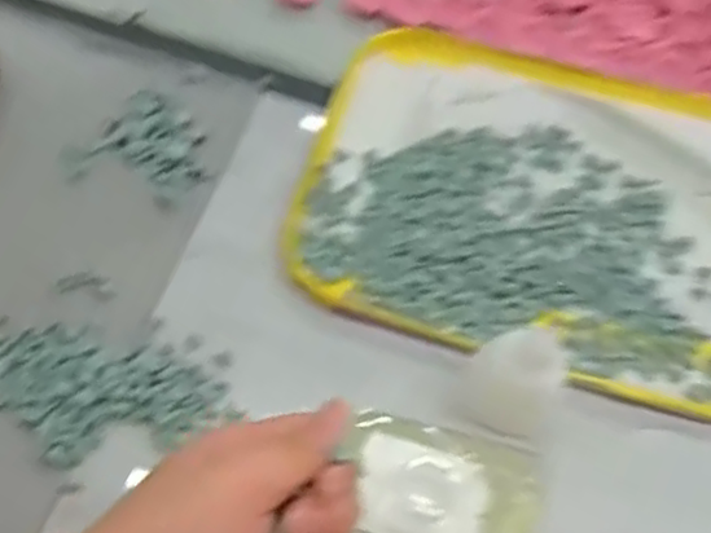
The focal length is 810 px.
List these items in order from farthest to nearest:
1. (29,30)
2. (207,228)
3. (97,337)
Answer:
(29,30)
(207,228)
(97,337)

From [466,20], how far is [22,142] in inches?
11.51

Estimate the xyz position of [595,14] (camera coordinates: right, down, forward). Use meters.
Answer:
(0.161, -0.169, 0.547)

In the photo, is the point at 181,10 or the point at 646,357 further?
the point at 181,10

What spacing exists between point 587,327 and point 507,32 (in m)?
0.210

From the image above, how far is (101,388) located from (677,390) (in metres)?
0.302

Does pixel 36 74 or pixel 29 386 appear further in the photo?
pixel 36 74

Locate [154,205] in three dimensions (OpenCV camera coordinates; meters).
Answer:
(-0.116, -0.036, 0.462)

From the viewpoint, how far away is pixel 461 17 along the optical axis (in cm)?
53.7

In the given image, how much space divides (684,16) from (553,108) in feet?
0.418

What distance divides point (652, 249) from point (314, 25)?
25.9cm

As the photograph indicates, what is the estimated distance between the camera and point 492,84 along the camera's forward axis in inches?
19.95

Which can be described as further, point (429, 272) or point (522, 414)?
point (429, 272)

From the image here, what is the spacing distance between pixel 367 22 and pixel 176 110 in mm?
146

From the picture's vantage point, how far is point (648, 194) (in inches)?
19.17

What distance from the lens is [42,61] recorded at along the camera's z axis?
50.6 centimetres

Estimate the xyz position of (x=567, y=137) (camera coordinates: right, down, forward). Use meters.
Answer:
(0.131, -0.080, 0.502)

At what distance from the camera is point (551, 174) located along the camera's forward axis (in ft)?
1.602

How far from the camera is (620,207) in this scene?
0.482 metres

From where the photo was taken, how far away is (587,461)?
43.9 centimetres

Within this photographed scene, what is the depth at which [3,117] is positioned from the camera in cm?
47.7

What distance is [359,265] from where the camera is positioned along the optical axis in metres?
0.447

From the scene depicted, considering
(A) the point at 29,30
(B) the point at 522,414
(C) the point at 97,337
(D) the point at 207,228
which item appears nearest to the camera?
(B) the point at 522,414
